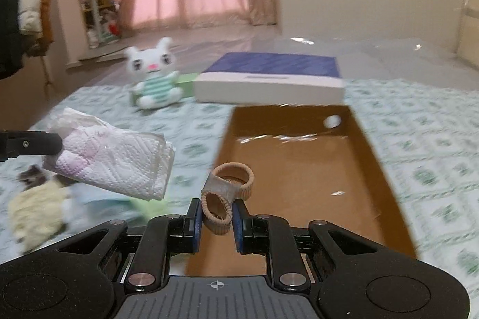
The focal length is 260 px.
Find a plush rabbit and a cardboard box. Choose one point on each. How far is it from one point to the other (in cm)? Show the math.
Plush rabbit: at (151, 70), depth ≈ 60.2 cm
Cardboard box: at (239, 78), depth ≈ 59.5 cm
Difference in the image plane ≈ 21.4 cm
Depth difference = 60.2 - 59.5 = 0.7 cm
Straight-line distance = √(difference in the image plane² + depth difference²) = √(21.4² + 0.7²) = 21.4 cm
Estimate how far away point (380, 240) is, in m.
0.25
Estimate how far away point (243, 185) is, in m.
0.15
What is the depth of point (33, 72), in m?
1.33
